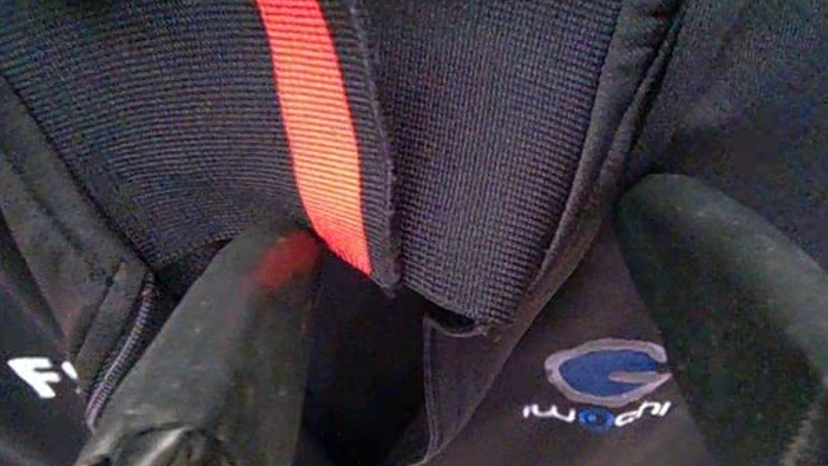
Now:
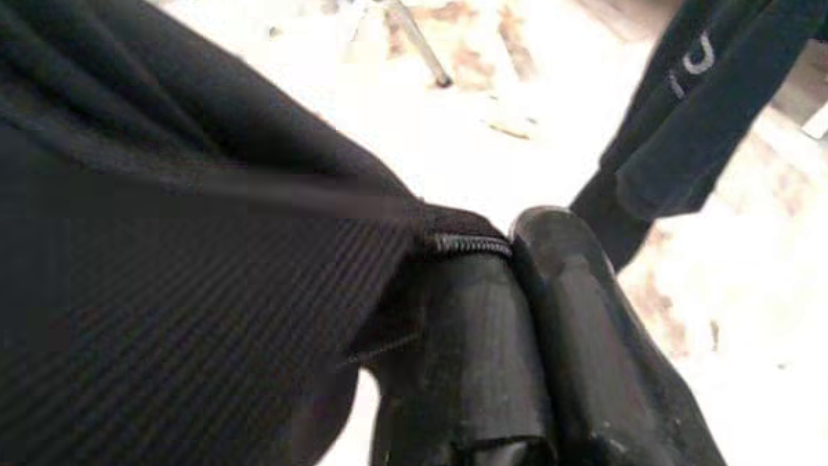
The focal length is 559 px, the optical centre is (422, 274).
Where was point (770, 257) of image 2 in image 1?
out of view
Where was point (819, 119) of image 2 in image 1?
out of view
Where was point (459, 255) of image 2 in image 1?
moved
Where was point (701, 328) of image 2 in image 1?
out of view
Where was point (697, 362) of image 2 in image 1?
out of view
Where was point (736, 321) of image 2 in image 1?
out of view
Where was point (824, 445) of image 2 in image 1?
out of view
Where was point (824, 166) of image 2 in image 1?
out of view
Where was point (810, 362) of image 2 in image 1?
out of view
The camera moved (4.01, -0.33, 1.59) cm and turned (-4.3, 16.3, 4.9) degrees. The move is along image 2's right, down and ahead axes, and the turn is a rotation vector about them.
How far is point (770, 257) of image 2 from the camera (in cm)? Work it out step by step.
Match in image 1: out of view, so can't triangulate
Depth ≈ 100.8 cm
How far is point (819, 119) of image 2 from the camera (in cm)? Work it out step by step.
Match in image 1: out of view, so can't triangulate
Depth ≈ 116.9 cm
